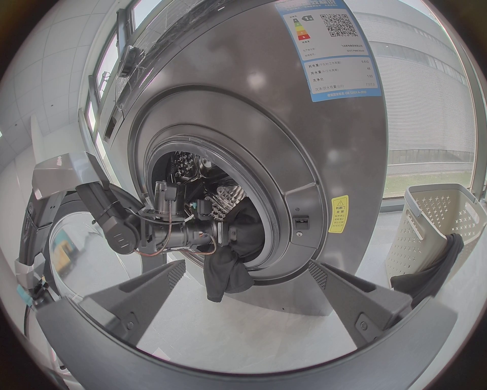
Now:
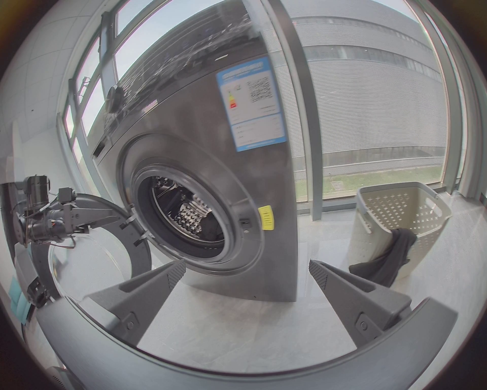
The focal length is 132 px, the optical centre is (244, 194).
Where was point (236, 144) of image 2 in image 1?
[311, 90]
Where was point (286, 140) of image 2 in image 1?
[381, 94]
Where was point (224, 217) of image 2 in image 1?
[271, 213]
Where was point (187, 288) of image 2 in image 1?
[203, 289]
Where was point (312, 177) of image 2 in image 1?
hidden
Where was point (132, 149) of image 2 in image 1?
[146, 120]
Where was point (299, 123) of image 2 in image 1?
hidden
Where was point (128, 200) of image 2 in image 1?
[141, 187]
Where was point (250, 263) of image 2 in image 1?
[291, 275]
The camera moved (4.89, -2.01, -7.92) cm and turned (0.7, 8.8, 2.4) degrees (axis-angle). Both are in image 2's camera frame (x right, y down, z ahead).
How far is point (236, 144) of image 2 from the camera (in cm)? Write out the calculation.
Match in image 1: (311, 90)
Lens distortion: too large to triangulate
Estimated depth ≈ 17.5 cm
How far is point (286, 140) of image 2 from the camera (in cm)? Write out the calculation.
Match in image 1: (381, 94)
Lens distortion: too large to triangulate
Estimated depth ≈ 15.7 cm
